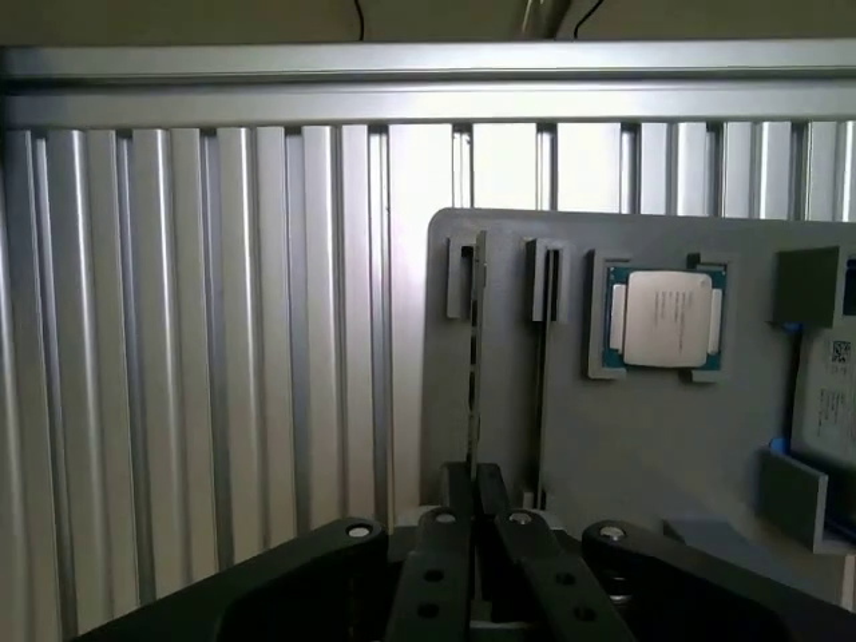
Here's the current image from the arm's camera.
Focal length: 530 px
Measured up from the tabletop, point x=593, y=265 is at 0.7 inches.
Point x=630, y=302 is 0.9 inches above the tabletop.
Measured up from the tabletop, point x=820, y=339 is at 1.1 inches.
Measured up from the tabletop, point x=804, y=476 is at 1.4 inches.
